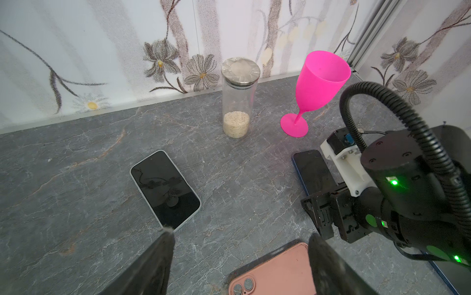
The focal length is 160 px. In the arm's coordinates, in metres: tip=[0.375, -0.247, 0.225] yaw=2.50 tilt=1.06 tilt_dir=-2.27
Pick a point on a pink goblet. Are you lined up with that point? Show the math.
Pink goblet: at (318, 86)
Spot straight below the gripper: (225, 256)
Offset right in the picture ≈ 0.148 m
Offset up in the picture ≈ 0.230 m
Picture right, in the arm's axes = (cos(yaw), sin(yaw)) = (cos(2.50), sin(2.50)) = (-0.801, 0.598)
Picture up, in the arm's axes = (-sin(yaw), cos(yaw)) = (-0.598, -0.801)
Move = offset right × picture right + offset up × picture up = 0.148 × (-0.801, 0.598) + 0.230 × (-0.598, -0.801) = (-0.256, -0.096) m
New position = tip + move = (0.375, -0.247) + (-0.256, -0.096) = (0.119, -0.343) m
Distance to move = √((-0.256)² + (-0.096)²) = 0.273 m
Lined up (within 0.02 m)? 0.273 ≥ 0.02, so no
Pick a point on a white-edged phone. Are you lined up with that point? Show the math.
White-edged phone: at (165, 188)
Spot straight below the gripper: (225, 256)
Offset right in the picture ≈ -0.118 m
Offset up in the picture ≈ 0.101 m
Picture right, in the arm's axes = (cos(yaw), sin(yaw)) = (cos(2.50), sin(2.50)) = (-0.801, 0.598)
Picture up, in the arm's axes = (-sin(yaw), cos(yaw)) = (-0.598, -0.801)
Move = offset right × picture right + offset up × picture up = -0.118 × (-0.801, 0.598) + 0.101 × (-0.598, -0.801) = (0.034, -0.151) m
New position = tip + move = (0.375, -0.247) + (0.034, -0.151) = (0.409, -0.398) m
Distance to move = √(0.034² + (-0.151)²) = 0.155 m
Lined up (within 0.02 m)? 0.155 ≥ 0.02, so no
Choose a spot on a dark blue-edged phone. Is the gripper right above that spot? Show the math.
Dark blue-edged phone: at (312, 171)
Spot straight below the gripper: (225, 256)
Offset right in the picture ≈ 0.183 m
Offset up in the picture ≈ 0.147 m
Picture right, in the arm's axes = (cos(yaw), sin(yaw)) = (cos(2.50), sin(2.50)) = (-0.801, 0.598)
Picture up, in the arm's axes = (-sin(yaw), cos(yaw)) = (-0.598, -0.801)
Move = offset right × picture right + offset up × picture up = 0.183 × (-0.801, 0.598) + 0.147 × (-0.598, -0.801) = (-0.234, -0.008) m
New position = tip + move = (0.375, -0.247) + (-0.234, -0.008) = (0.141, -0.255) m
Distance to move = √((-0.234)² + (-0.008)²) = 0.234 m
Lined up (within 0.02 m)? 0.234 ≥ 0.02, so no
